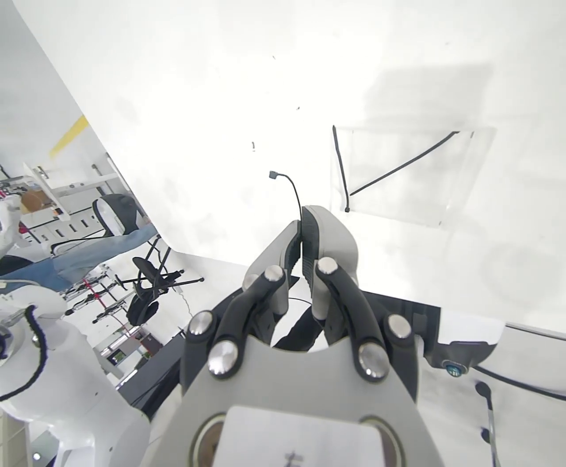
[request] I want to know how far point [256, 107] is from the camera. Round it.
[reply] 22 centimeters
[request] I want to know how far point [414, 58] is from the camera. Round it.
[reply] 13 centimeters
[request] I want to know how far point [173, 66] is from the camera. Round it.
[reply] 25 centimeters
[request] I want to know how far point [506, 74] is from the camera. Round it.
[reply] 12 centimeters
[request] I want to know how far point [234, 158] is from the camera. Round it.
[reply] 27 centimeters
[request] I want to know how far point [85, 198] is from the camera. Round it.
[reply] 259 centimeters
